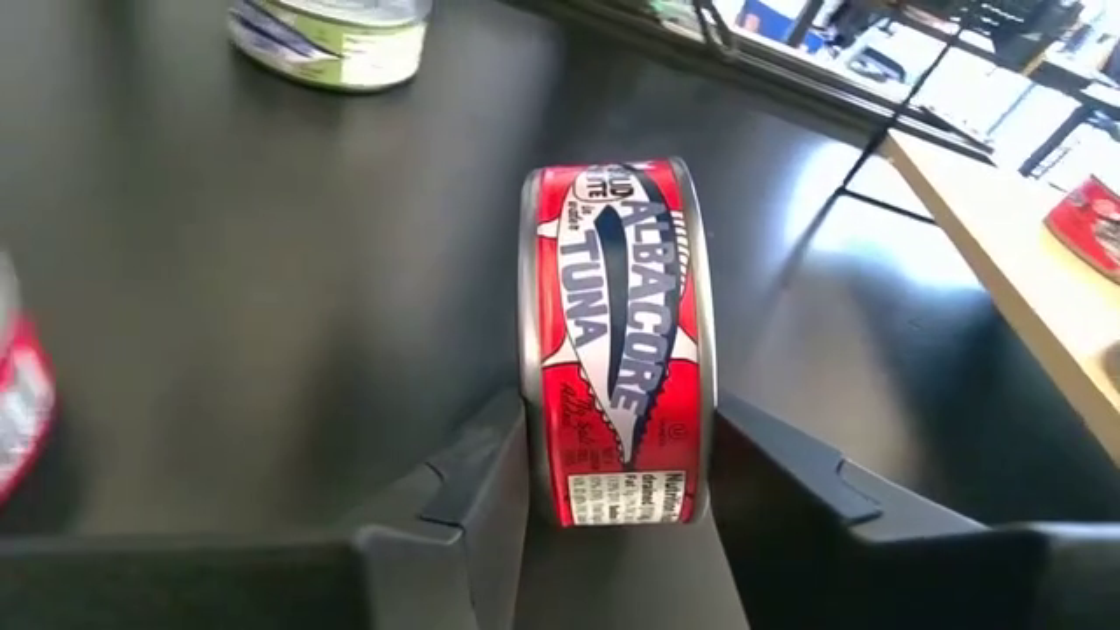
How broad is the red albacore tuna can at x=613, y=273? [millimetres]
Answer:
33mm
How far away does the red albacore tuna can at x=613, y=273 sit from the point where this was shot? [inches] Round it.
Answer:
4in
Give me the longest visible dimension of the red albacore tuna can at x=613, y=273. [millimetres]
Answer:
70mm
